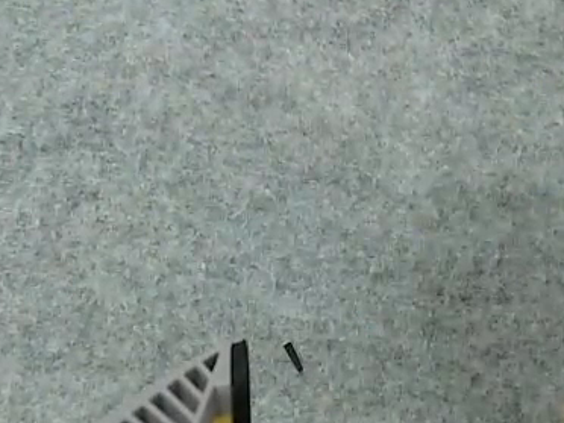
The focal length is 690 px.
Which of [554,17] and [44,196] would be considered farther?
[554,17]

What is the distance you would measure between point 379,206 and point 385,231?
10 mm

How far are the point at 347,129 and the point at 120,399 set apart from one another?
0.140 meters

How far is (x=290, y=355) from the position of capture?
264mm

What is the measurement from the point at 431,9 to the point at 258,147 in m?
0.101

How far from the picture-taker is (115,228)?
26.3 centimetres

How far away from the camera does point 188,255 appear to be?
26.5 cm

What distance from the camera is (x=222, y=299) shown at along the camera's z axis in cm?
26.3

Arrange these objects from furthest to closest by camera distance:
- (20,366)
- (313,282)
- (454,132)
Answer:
(454,132)
(313,282)
(20,366)

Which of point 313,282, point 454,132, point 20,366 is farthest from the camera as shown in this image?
point 454,132

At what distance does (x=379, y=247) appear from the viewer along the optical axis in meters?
0.278

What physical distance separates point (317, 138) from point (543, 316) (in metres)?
0.117

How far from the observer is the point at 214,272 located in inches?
10.43

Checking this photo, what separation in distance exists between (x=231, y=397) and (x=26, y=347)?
15.4cm

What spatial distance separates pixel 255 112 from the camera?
0.283 meters

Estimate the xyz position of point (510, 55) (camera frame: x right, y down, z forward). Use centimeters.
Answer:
(10.0, -6.8, 30.9)

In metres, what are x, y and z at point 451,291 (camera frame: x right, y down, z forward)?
(0.068, 0.032, 0.277)

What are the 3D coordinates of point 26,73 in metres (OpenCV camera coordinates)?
(-0.099, -0.053, 0.272)

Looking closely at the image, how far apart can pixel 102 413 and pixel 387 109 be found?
0.166 m

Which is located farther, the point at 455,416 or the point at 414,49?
the point at 414,49

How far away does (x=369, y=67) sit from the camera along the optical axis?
29.7cm

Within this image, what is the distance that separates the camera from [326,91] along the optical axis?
29.1 centimetres

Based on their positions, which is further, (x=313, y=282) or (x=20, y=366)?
(x=313, y=282)
